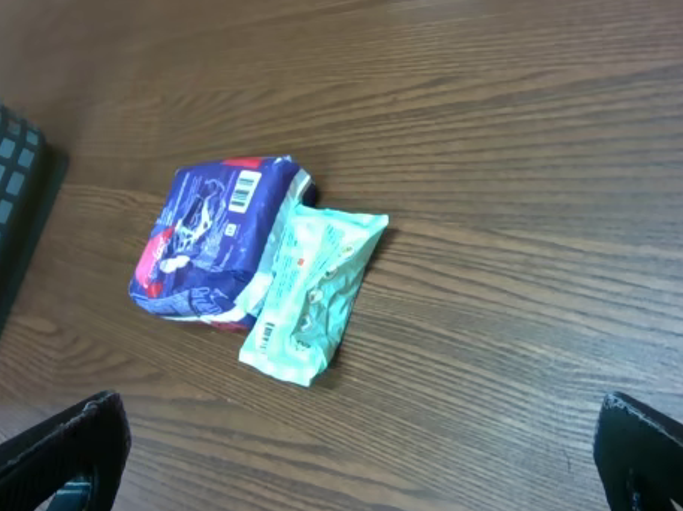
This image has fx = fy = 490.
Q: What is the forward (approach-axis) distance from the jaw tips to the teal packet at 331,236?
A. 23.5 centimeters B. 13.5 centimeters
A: A
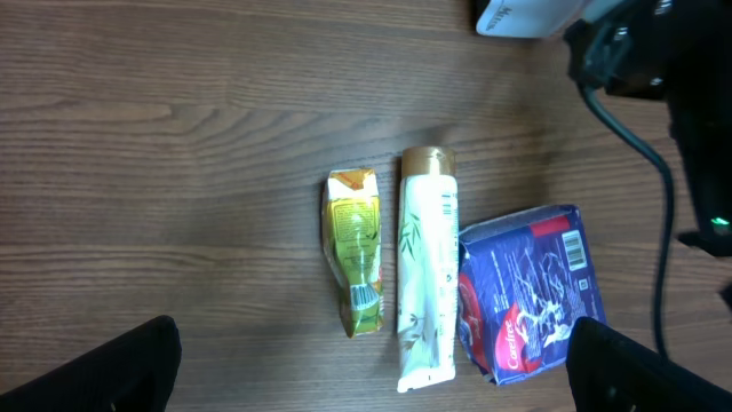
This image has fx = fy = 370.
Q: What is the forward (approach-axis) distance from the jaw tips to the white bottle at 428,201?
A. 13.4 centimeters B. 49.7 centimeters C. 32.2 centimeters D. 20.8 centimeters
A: D
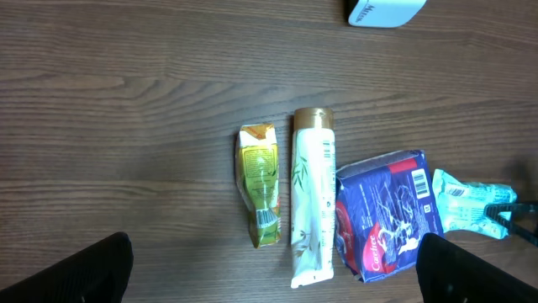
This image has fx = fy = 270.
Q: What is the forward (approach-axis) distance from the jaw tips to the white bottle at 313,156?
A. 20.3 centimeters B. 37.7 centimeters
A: A
